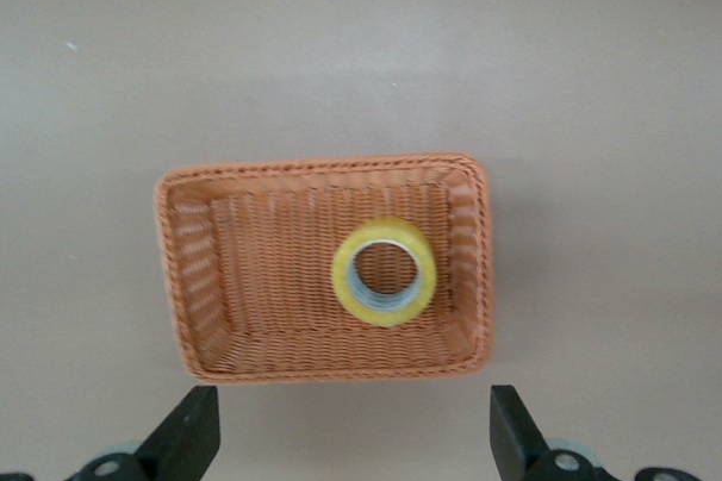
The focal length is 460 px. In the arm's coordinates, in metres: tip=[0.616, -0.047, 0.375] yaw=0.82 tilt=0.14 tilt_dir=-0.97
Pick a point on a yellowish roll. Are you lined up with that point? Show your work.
Yellowish roll: at (377, 308)
Spot straight below the gripper: (385, 202)
Gap right in the picture ≈ -0.010 m
Gap up in the picture ≈ -0.106 m
Picture right, in the arm's axes = (cos(yaw), sin(yaw)) = (cos(0.82), sin(0.82)) = (0.682, 0.731)
Picture up, in the arm's axes = (-sin(yaw), cos(yaw)) = (-0.731, 0.682)
Move = gap right × picture right + gap up × picture up = -0.010 × (0.682, 0.731) + (-0.106) × (-0.731, 0.682) = (0.071, -0.080) m
Goal = tip + move = (0.616, -0.047) + (0.071, -0.080) = (0.687, -0.127) m
Distance to move = √(0.071² + (-0.080)²) = 0.107 m
Lined up (within 0.02 m)? 0.107 ≥ 0.02, so no
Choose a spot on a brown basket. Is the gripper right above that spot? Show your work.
Brown basket: at (253, 233)
Spot straight below the gripper: (385, 202)
Gap right in the picture ≈ -0.157 m
Gap up in the picture ≈ -0.034 m
Picture right, in the arm's axes = (cos(yaw), sin(yaw)) = (cos(0.82), sin(0.82)) = (0.682, 0.731)
Picture up, in the arm's axes = (-sin(yaw), cos(yaw)) = (-0.731, 0.682)
Move = gap right × picture right + gap up × picture up = -0.157 × (0.682, 0.731) + (-0.034) × (-0.731, 0.682) = (-0.082, -0.138) m
Goal = tip + move = (0.616, -0.047) + (-0.082, -0.138) = (0.534, -0.185) m
Distance to move = √((-0.082)² + (-0.138)²) = 0.161 m
Lined up (within 0.02 m)? 0.161 ≥ 0.02, so no
